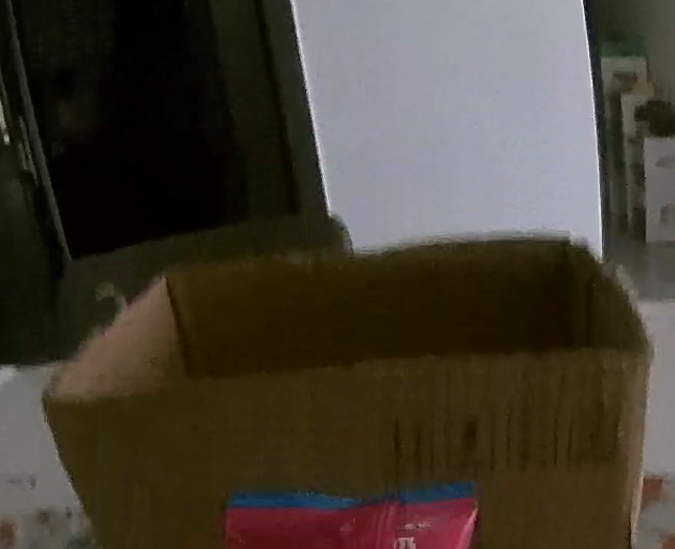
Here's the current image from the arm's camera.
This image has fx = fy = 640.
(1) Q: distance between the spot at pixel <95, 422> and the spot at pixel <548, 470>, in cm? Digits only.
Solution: 16.9
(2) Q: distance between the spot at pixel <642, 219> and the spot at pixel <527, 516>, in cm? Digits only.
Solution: 353.7
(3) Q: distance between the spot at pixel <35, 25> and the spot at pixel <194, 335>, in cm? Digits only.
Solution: 151.3
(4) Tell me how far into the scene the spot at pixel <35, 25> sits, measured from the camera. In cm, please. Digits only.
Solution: 149.6
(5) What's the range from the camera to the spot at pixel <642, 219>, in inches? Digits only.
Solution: 131.1
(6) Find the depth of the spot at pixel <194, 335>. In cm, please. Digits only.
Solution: 37.3
